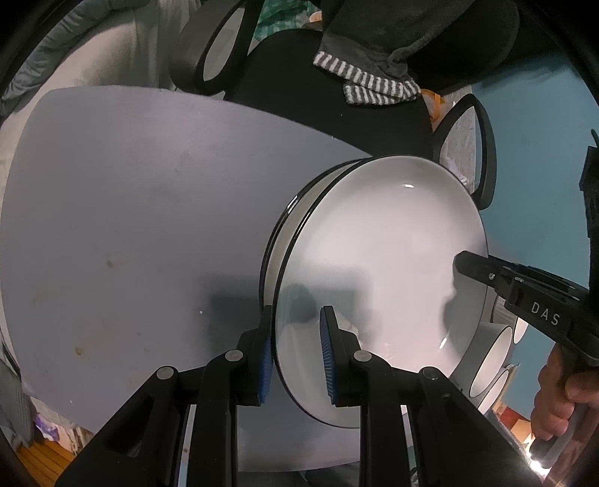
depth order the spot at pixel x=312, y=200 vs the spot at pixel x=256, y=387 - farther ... spot at pixel x=312, y=200
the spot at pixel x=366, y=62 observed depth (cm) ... 36.5
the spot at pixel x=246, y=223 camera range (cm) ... 15.7
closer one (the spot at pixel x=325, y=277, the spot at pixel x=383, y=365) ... spot at pixel x=383, y=365
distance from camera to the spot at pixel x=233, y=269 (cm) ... 15.9
